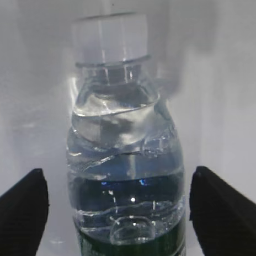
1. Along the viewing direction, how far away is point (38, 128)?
6.3 in
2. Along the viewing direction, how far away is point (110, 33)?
5.5 in
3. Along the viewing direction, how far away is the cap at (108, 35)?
5.5 in
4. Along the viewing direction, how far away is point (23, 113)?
6.1 in
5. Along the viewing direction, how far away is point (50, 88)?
5.9 in
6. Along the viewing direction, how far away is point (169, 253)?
5.2 in
